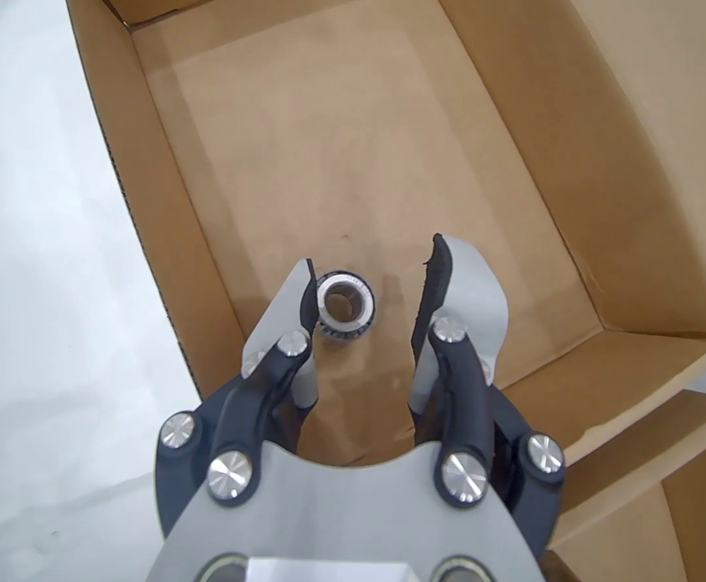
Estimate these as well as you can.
**Question:** Guess how far the bearing at pixel x=345, y=308 is from the lens. Give it in cm. Digits only.
**Answer:** 17.8

**Question:** How far away from the viewer does the cardboard box at pixel x=320, y=126 sit (cm)? Digits only.
**Answer:** 18.0

**Question:** From this vantage point, how far off is point x=409, y=233 (cm)? Digits only.
**Answer:** 18.1

**Question:** Which is further off, point x=274, y=27 or point x=606, y=62?
**Answer:** point x=274, y=27

